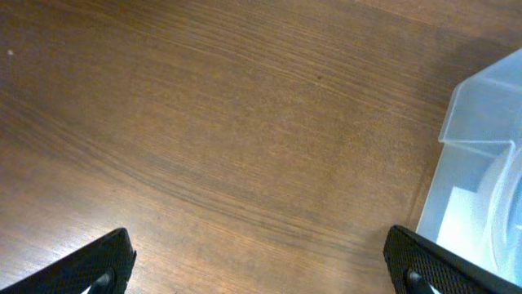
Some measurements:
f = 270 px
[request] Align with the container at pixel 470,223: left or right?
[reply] right
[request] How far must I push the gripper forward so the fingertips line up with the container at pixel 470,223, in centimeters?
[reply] 13.7 cm
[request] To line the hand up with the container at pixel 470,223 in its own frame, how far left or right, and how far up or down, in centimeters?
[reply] 21.4 cm right; 11.6 cm down
